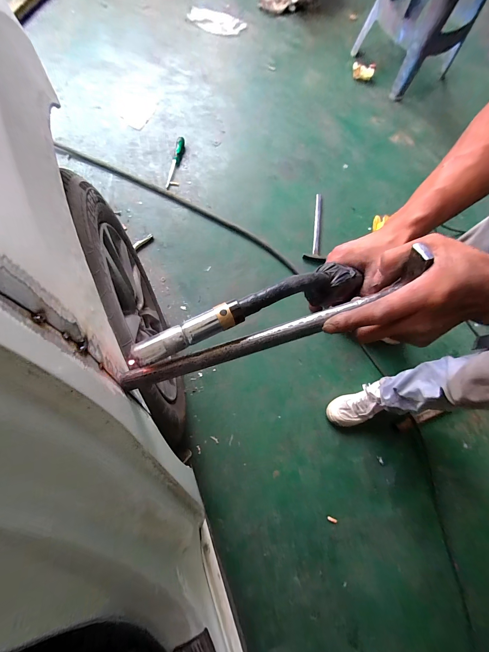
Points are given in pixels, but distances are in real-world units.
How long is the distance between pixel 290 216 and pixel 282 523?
116.4cm

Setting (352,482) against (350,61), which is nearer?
(352,482)

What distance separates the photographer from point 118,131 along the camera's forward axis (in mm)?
1227

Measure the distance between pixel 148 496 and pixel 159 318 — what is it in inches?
25.02

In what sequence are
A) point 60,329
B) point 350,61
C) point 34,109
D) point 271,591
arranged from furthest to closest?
point 350,61, point 271,591, point 34,109, point 60,329

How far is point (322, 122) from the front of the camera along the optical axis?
51.19 inches

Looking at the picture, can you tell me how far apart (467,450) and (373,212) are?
1.020 m

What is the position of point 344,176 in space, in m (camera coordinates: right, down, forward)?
(0.431, -0.635, 1.225)

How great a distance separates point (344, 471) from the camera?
88.6cm

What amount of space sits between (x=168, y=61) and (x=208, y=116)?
16.34 inches

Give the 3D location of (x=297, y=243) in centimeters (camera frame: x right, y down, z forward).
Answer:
(21.5, -32.3, 111.8)

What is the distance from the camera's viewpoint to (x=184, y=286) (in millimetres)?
1017

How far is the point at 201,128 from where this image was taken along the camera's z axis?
1.250 metres

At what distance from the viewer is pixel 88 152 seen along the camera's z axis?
1186 mm

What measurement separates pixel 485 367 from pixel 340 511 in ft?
2.181

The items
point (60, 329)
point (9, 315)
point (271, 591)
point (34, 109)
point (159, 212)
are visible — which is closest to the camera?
point (9, 315)

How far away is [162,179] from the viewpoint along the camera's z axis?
3.819 feet

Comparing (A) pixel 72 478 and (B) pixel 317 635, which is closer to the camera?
(A) pixel 72 478

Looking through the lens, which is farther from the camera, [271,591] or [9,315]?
[271,591]

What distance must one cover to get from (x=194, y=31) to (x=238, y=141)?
0.768 m

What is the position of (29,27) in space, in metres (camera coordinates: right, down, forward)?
(-1.092, -1.490, 1.431)

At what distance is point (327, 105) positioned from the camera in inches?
52.56

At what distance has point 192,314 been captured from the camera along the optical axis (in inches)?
39.42
